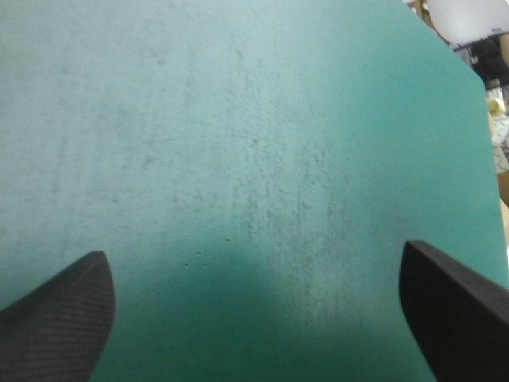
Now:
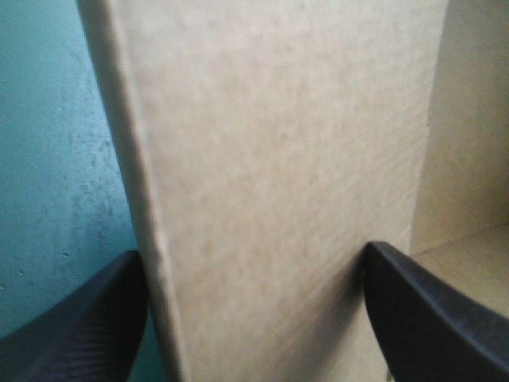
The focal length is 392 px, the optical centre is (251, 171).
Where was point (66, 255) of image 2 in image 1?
[232, 244]
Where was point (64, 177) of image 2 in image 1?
[229, 171]
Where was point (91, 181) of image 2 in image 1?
[246, 179]
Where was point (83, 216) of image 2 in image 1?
[242, 210]
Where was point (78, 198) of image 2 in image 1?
[238, 193]
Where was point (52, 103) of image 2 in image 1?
[219, 97]
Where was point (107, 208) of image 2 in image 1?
[256, 205]
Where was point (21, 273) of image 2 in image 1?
[204, 257]
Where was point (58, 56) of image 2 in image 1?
[222, 52]
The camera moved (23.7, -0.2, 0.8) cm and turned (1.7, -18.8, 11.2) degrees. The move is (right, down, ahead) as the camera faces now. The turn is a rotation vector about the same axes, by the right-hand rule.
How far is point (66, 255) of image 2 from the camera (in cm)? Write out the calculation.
Match in image 1: (232, 244)
Lens distortion: small
With the camera's turn undone = (232, 244) rotated by (-1.7, 18.8, -11.2) degrees = (380, 249)
Disparity in x = 380 - 66 = 314 px
Pixels from centre = 380 - 251 = 129 px
Depth = (focal length · move right - pixels from centre · move ahead) / disparity = (392 · 23.7 - 129 · 0.8) / 314 = (9290.4 - 103.2) / 314 = 9187.2 / 314 = 29.3 cm
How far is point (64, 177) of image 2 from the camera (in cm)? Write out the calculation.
Match in image 1: (229, 171)
Lens distortion: small
With the camera's turn undone = (229, 171) rotated by (-1.7, 18.8, -11.2) degrees = (361, 174)
Disparity in x = 361 - 64 = 297 px
Pixels from centre = 361 - 251 = 110 px
Depth = (focal length · move right - pixels from centre · move ahead) / disparity = (392 · 23.7 - 110 · 0.8) / 297 = (9290.4 - 88) / 297 = 9202.4 / 297 = 31.0 cm
